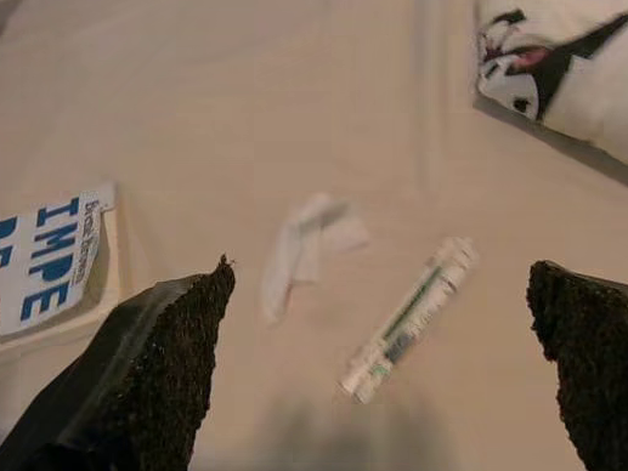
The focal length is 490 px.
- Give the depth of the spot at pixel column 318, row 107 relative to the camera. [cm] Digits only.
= 49.6
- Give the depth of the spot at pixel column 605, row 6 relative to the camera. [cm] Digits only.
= 42.1
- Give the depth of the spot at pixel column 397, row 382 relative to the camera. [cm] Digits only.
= 33.2
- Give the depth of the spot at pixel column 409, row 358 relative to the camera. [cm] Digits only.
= 33.8
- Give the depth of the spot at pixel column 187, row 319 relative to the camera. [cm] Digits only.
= 8.5
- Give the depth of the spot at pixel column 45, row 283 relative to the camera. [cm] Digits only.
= 40.2
